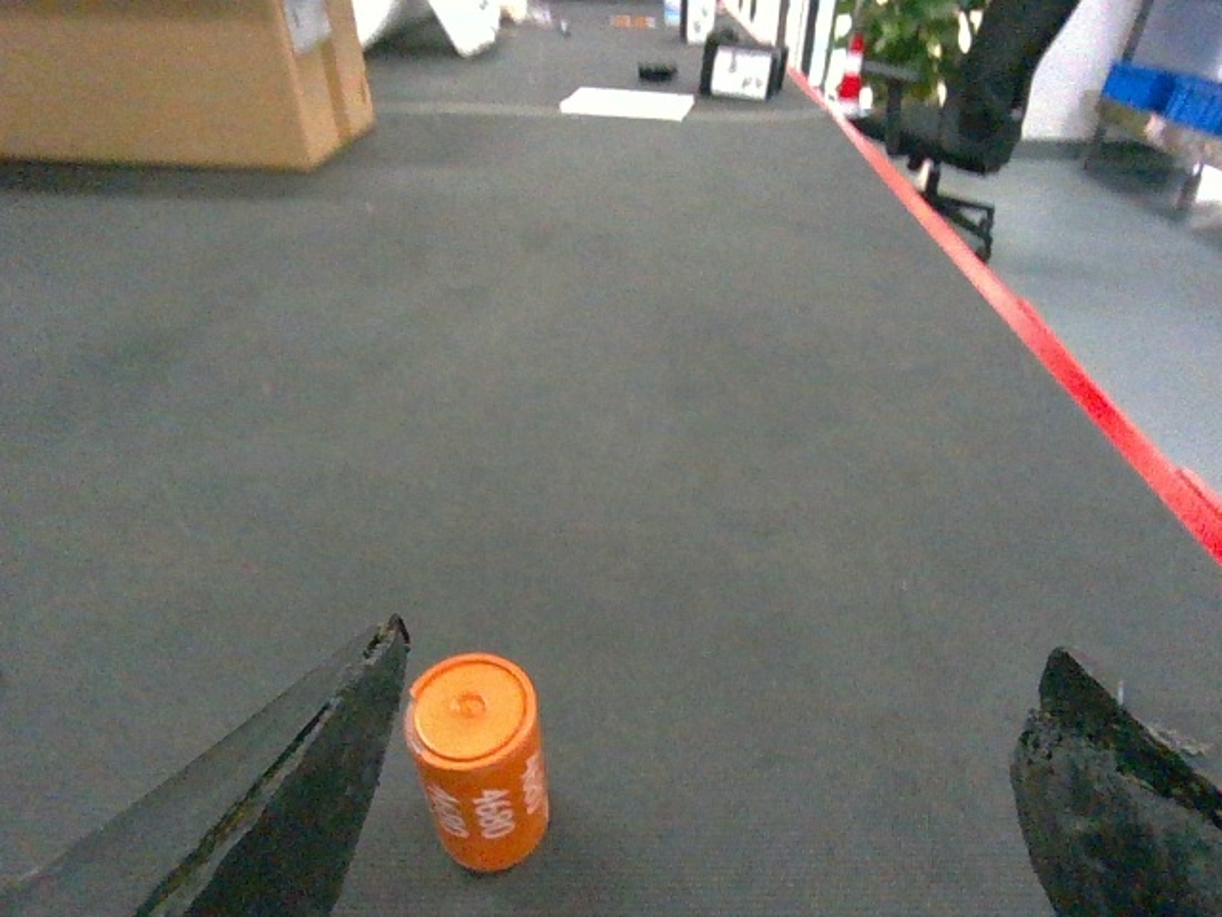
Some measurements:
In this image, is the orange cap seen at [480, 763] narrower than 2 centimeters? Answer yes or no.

no

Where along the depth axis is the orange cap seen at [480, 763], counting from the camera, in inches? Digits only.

9.7

